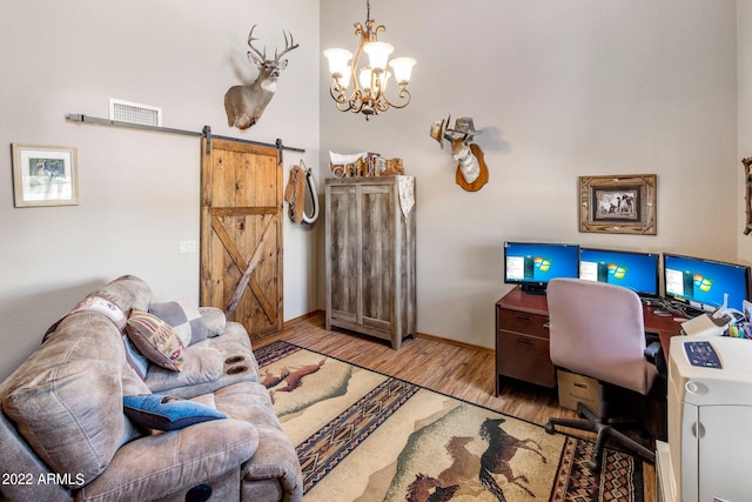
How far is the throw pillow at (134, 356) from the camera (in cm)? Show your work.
Endpoints: (122, 339), (148, 371)
Physical size ≈ 23.6 cm
Apparent size = sqrt((148 - 122)^2 + (371 - 339)^2) = 41 px
Focal length ≈ 380 px
Depth = focal length * physical size / apparent size = 380 * 23.6 / 41 = 218.7 cm
